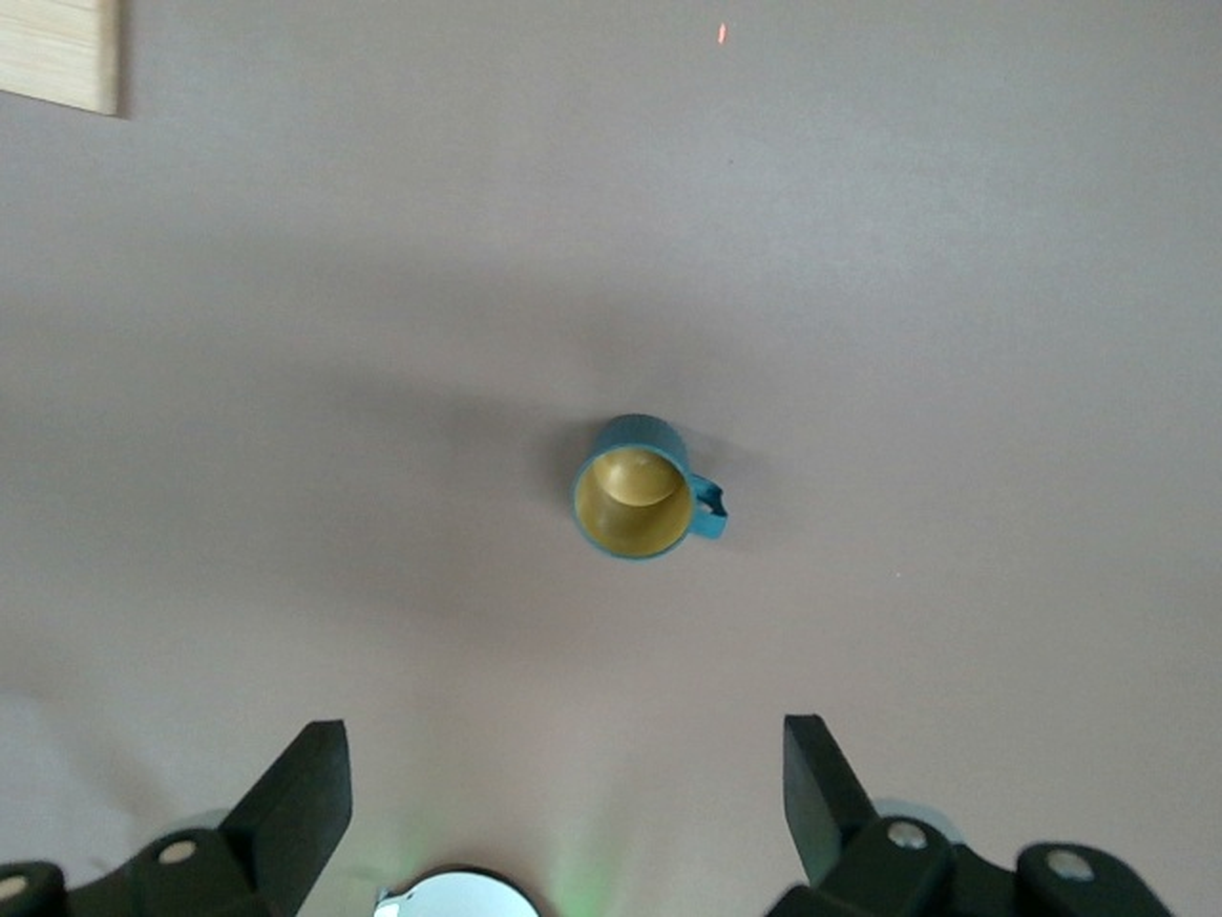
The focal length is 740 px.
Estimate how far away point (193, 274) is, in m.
0.561
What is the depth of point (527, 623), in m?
0.624
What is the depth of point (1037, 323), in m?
0.520
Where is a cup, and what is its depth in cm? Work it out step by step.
Pixel: (638, 495)
Edge pixels: (596, 439), (676, 544)
Size in pixels = √((676 − 596)² + (544 − 439)²) = 132 px
Actual size ≈ 9.7 cm
Depth = focal length × actual size / size in pixels = 740 × 9.7 / 132 = 54.4 cm
